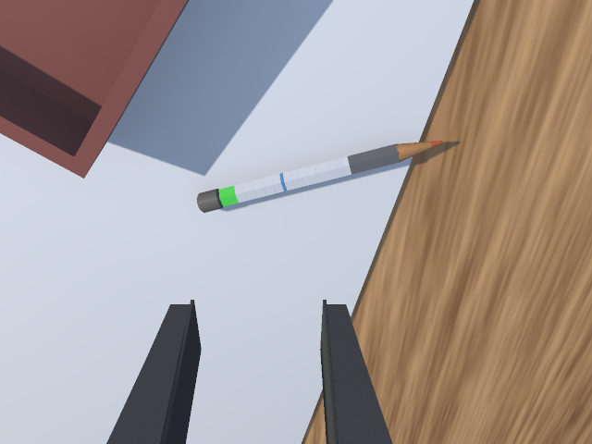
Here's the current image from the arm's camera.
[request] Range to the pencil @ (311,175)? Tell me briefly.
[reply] The distance between the lens and the pencil @ (311,175) is 7.9in.
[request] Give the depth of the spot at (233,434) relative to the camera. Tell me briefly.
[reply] The camera depth at the spot at (233,434) is 12.3in.
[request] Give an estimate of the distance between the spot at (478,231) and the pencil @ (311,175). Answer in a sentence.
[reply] Going straight from the spot at (478,231) to the pencil @ (311,175) covers 3.2in.
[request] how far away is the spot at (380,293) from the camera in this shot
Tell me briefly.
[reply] The spot at (380,293) sits 9.9in from the camera.
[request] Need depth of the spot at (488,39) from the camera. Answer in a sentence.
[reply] The camera sees the spot at (488,39) at a depth of 7.1in.
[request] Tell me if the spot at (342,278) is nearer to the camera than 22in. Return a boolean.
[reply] true
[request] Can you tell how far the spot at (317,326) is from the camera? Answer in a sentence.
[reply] In this image, the depth of the spot at (317,326) is roughly 10.2in.
